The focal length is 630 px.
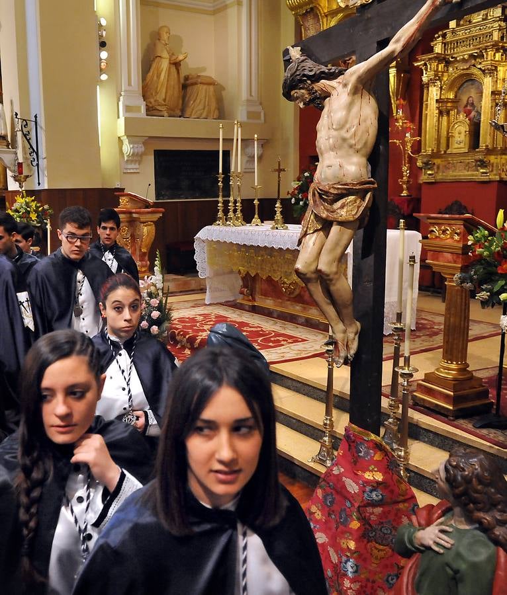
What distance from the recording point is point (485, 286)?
12.0ft

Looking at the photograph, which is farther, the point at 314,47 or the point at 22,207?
the point at 22,207

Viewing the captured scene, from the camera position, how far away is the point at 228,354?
1.15 meters

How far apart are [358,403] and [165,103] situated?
28.2 feet

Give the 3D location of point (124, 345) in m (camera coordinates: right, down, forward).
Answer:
(-0.55, 0.20, 2.66)

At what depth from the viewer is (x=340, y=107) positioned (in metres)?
3.11

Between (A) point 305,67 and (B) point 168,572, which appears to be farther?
(A) point 305,67

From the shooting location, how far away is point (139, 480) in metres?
1.83

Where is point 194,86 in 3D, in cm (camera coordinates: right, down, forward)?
(-104, -376, 1110)

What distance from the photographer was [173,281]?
969 centimetres

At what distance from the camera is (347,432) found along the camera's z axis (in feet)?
9.80

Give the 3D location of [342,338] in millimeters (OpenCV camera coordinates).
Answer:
(486, 226, 3414)

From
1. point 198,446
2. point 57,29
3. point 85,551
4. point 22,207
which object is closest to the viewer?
point 198,446

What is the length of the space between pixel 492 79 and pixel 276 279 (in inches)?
144

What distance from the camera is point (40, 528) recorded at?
1494 mm

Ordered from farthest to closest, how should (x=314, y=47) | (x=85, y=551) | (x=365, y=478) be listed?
(x=314, y=47) > (x=365, y=478) > (x=85, y=551)

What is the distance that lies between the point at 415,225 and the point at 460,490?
7723mm

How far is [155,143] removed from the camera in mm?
10812

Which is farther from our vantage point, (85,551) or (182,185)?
(182,185)

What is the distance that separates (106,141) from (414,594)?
9854mm

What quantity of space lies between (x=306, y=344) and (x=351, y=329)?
104 inches

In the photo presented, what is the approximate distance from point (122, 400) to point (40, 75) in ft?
27.6

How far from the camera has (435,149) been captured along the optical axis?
8.45 m
